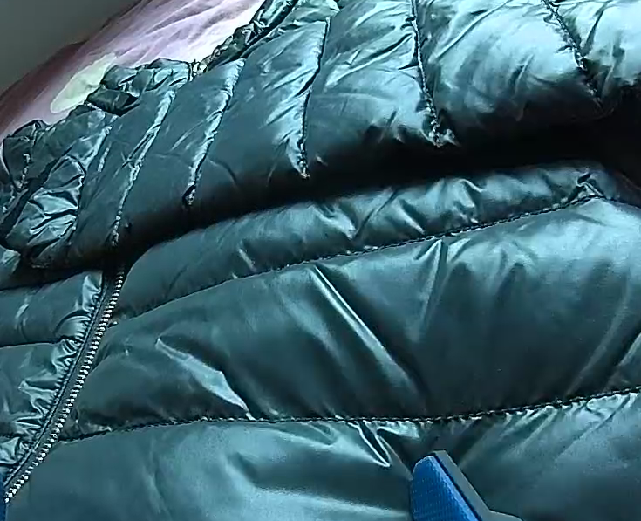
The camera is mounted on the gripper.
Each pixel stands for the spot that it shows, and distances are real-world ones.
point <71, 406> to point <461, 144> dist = 16 centimeters
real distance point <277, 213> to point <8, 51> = 87 centimeters
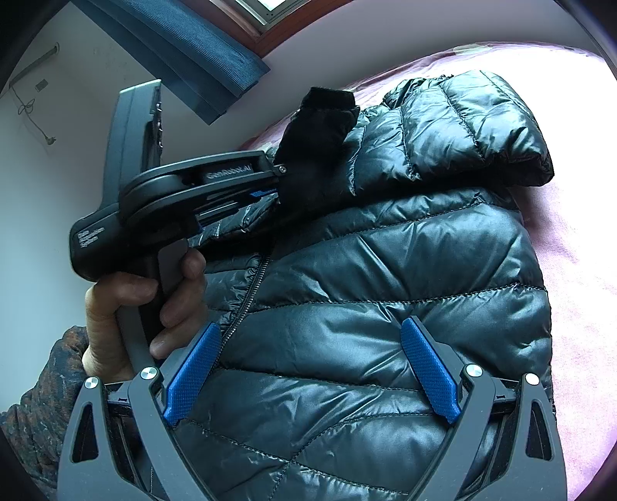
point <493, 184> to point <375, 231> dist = 9 centimeters
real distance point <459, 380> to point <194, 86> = 86 centimeters
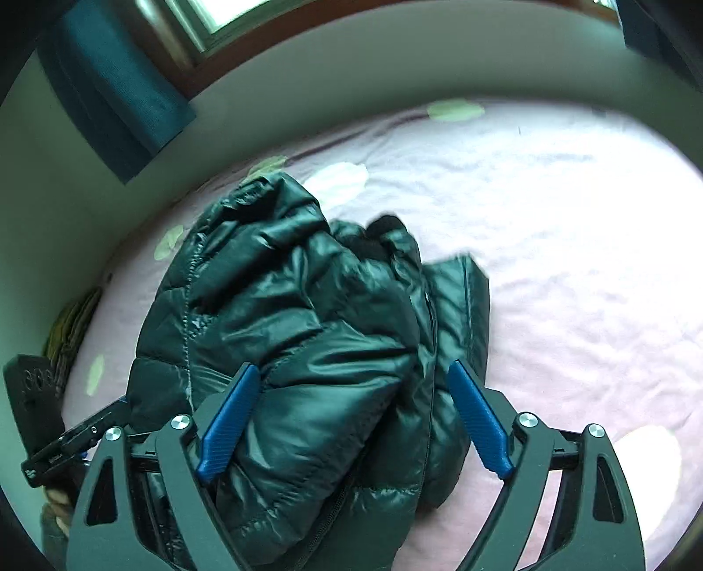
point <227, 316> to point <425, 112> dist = 46 centimeters
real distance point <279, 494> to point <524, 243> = 25 centimeters
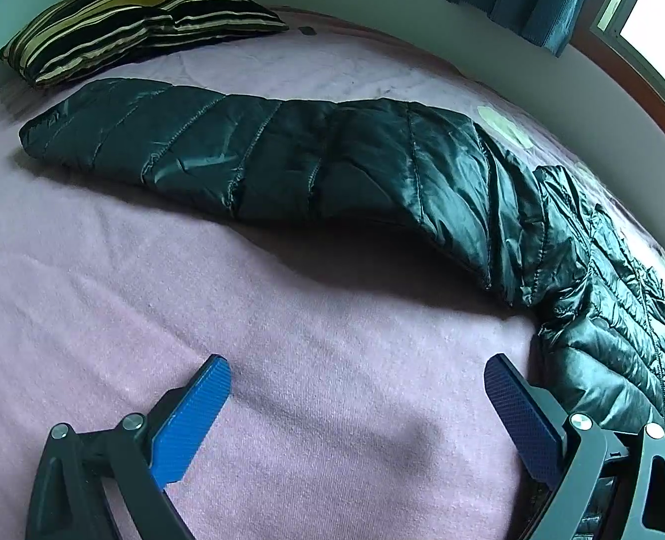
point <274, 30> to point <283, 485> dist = 55 centimeters
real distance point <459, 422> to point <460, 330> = 5 centimeters
